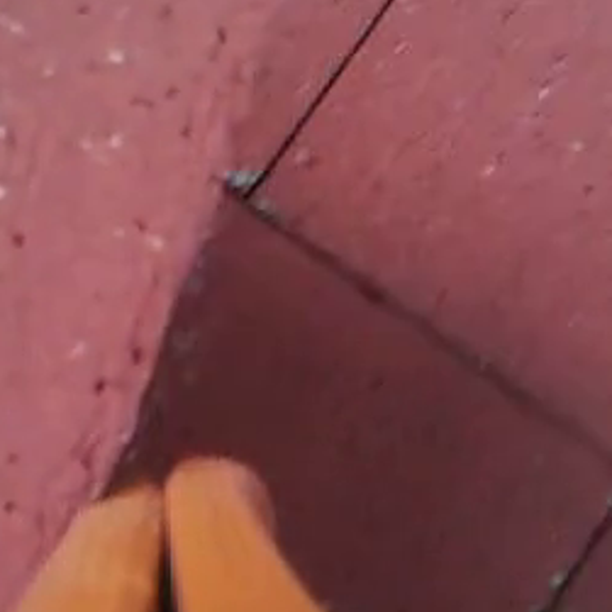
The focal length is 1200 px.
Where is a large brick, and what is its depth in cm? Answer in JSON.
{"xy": [435, 508], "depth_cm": 26.6}
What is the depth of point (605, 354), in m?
0.273
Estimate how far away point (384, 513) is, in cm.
26.5
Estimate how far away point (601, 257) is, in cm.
27.4
